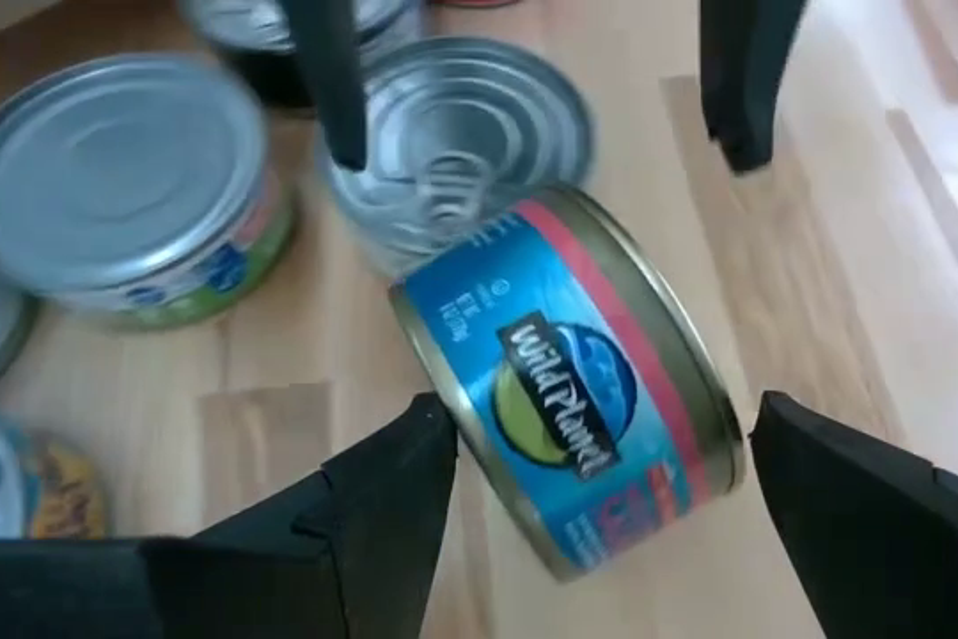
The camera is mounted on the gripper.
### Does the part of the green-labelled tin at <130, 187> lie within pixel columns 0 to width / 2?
Yes.

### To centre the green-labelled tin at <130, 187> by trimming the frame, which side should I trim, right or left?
Right.

